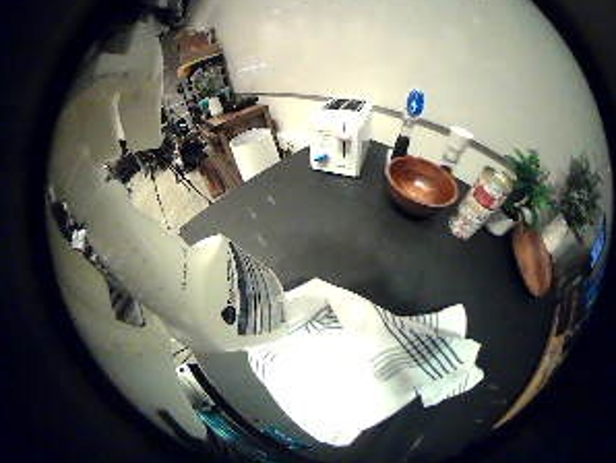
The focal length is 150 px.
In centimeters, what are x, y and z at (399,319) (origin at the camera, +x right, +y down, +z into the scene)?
(12.4, 13.2, 18.7)

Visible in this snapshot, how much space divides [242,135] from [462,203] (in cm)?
119.5

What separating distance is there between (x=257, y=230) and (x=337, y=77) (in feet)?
2.310

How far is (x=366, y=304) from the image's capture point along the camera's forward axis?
21.8cm

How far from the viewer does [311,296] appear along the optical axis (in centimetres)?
27.7

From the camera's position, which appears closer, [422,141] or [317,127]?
[317,127]

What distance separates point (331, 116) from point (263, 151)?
26.89 inches

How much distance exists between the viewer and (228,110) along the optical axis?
91.6cm

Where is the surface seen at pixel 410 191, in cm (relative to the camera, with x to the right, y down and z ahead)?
(27.9, -10.2, 35.8)

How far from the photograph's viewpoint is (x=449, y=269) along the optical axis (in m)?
0.253

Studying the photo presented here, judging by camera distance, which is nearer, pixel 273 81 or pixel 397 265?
pixel 397 265

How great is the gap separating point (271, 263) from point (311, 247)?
3.58 inches

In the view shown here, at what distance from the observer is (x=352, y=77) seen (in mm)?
415

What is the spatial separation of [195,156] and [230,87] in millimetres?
1425

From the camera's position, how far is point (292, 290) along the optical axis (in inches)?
11.60

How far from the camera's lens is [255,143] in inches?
31.32

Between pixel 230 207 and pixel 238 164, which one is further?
pixel 238 164

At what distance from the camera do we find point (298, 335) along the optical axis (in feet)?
0.791

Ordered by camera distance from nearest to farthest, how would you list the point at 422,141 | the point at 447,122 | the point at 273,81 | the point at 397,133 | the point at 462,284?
the point at 462,284, the point at 447,122, the point at 422,141, the point at 397,133, the point at 273,81

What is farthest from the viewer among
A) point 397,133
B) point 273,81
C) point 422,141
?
point 273,81

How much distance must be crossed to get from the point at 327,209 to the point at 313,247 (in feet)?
0.351

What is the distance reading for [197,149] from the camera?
221.2cm

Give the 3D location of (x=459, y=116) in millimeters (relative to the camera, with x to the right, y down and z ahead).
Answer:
(472, -338, 247)
